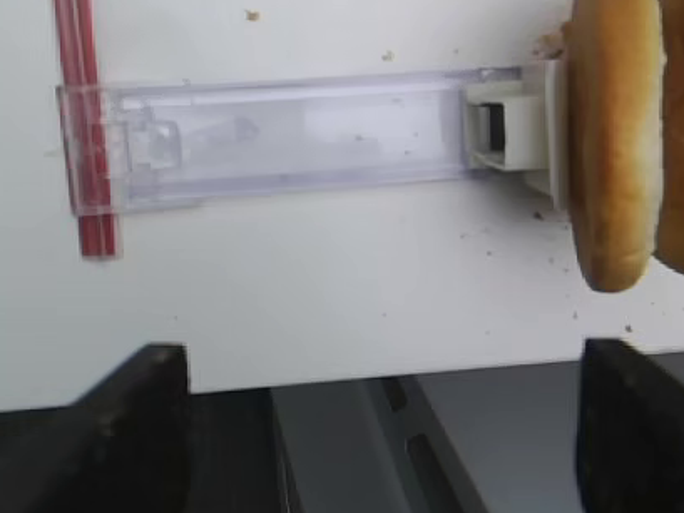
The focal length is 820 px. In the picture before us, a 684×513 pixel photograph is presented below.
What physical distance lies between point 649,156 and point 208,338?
0.153 meters

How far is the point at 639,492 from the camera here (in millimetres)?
97

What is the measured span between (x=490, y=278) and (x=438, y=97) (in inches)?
2.48

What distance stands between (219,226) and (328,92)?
5.4cm

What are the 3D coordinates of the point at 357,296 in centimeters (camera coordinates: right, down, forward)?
(0.5, 1.3, 27.0)

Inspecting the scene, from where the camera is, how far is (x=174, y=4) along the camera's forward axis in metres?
0.245

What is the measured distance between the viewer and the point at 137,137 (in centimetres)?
25.2

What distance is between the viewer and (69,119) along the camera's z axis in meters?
0.249

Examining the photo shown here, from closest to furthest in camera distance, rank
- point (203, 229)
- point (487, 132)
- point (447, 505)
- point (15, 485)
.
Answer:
point (15, 485), point (487, 132), point (203, 229), point (447, 505)

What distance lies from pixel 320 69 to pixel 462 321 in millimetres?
96

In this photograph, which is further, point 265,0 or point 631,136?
point 265,0

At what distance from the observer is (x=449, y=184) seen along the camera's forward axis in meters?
0.265

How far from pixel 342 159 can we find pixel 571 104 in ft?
0.262

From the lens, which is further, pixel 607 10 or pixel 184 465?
pixel 607 10

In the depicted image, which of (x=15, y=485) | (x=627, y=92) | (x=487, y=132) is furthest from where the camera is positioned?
(x=487, y=132)

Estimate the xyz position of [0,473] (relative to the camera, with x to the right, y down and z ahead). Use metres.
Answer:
(-0.034, 0.021, 0.084)

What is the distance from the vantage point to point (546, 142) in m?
0.212

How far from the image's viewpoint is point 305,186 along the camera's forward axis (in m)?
0.260

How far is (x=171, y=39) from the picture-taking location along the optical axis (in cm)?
24.7

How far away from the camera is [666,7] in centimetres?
20.8

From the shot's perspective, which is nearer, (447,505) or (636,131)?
(636,131)

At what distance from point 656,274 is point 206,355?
6.07 inches

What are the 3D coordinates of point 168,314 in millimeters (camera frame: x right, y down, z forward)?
(-55, 18, 266)
